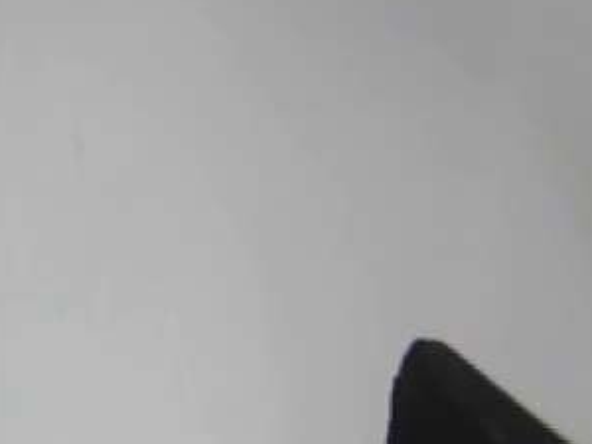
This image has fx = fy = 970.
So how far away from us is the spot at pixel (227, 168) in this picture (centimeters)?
43.2 centimeters

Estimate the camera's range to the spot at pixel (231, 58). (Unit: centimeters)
47.1 centimeters

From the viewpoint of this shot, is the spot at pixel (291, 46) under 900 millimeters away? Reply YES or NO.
YES

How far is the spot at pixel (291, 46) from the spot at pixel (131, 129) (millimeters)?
93 millimeters

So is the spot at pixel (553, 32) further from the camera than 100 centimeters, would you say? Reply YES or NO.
NO

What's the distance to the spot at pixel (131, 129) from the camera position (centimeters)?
44.1 centimeters

